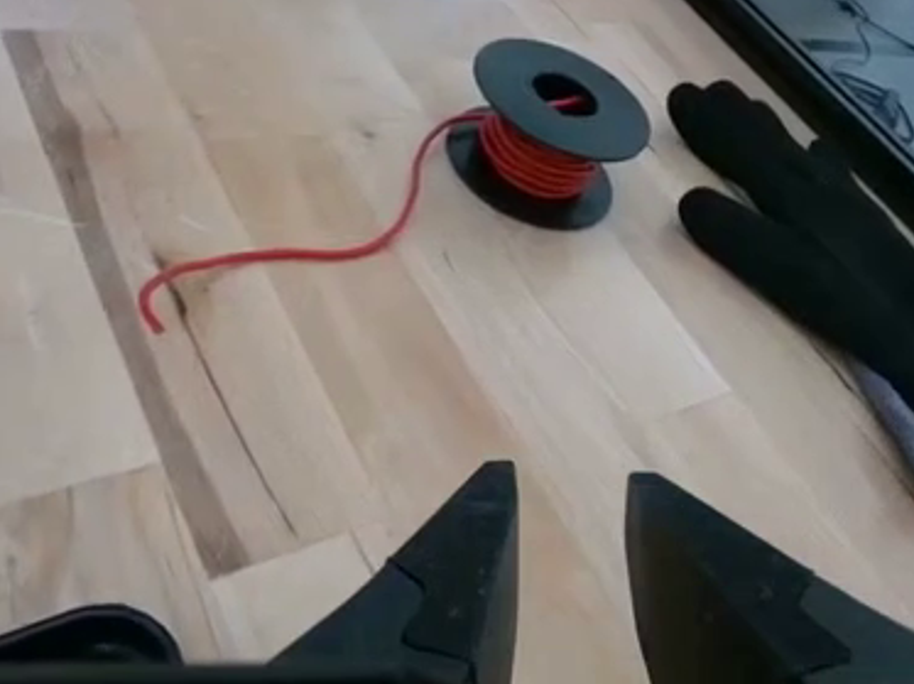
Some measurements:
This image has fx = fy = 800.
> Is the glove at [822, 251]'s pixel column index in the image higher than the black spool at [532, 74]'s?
Yes.
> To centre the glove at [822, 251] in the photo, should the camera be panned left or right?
Right.
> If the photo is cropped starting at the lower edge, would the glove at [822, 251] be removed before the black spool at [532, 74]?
Yes.
